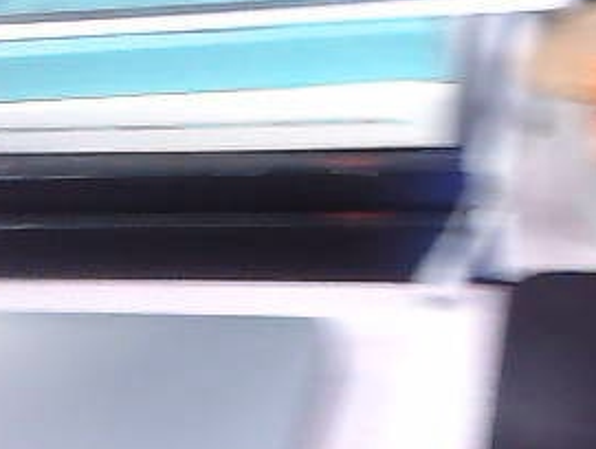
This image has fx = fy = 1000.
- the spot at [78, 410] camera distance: 36.5 centimetres
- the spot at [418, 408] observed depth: 35.8 centimetres
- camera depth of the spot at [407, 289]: 42.1 centimetres
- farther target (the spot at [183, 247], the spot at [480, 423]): the spot at [183, 247]
